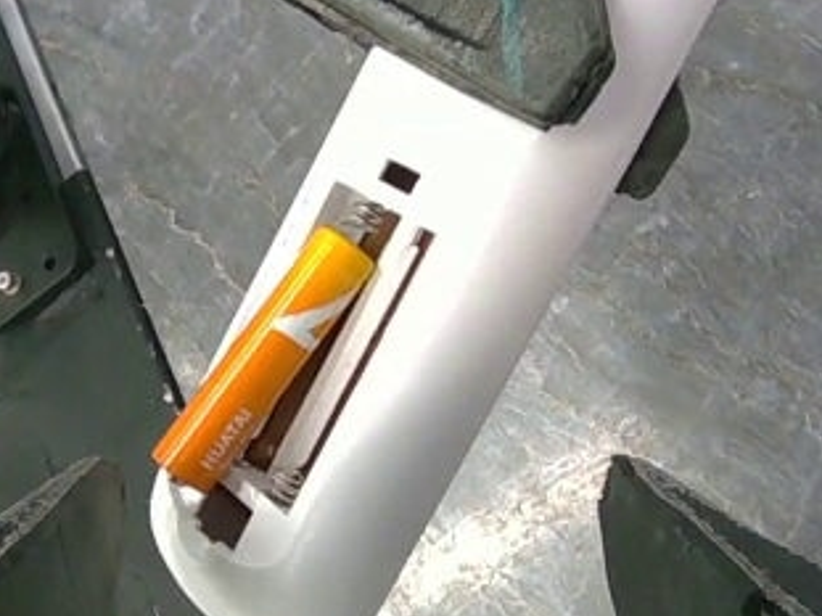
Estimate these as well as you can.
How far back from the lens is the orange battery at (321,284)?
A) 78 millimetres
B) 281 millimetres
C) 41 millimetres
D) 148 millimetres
D
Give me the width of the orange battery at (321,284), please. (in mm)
10 millimetres
